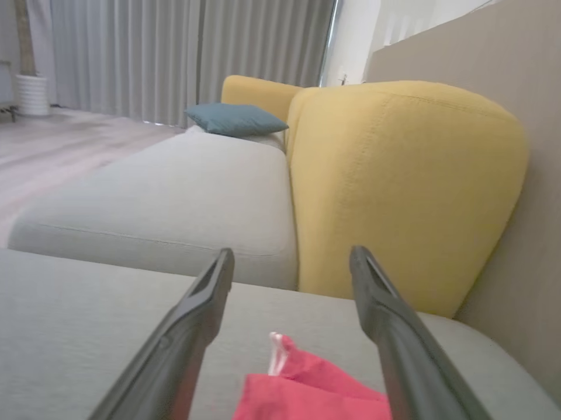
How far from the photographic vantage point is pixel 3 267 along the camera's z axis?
34.6cm

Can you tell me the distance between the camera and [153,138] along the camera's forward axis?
2.830 m

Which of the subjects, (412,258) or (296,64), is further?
(296,64)

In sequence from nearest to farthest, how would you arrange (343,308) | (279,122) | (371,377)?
(371,377), (343,308), (279,122)

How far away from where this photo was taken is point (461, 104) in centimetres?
42.2

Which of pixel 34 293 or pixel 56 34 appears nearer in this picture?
pixel 34 293

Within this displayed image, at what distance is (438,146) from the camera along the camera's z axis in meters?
0.415

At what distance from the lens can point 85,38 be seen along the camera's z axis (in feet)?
10.800

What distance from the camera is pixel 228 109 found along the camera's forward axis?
1713 mm

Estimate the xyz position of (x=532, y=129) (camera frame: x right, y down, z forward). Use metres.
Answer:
(0.429, -0.138, 0.479)

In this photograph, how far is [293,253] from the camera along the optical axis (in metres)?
0.618

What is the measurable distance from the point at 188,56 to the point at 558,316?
3.784m

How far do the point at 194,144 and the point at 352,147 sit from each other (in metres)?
0.871

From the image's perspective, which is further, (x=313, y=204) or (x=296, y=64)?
(x=296, y=64)

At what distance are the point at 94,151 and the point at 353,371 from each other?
237.8cm

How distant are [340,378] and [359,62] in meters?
1.854

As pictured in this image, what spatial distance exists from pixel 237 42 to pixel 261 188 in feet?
10.067

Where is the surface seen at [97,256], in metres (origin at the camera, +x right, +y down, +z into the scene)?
(-0.334, 0.085, 0.523)

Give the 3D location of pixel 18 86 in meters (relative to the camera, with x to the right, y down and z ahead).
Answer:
(-2.357, -1.122, 2.640)

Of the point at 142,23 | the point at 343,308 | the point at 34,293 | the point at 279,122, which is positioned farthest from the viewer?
the point at 142,23

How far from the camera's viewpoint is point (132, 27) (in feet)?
10.702

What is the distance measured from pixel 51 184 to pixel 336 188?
1.607 meters

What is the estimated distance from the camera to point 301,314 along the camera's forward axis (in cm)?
36.0
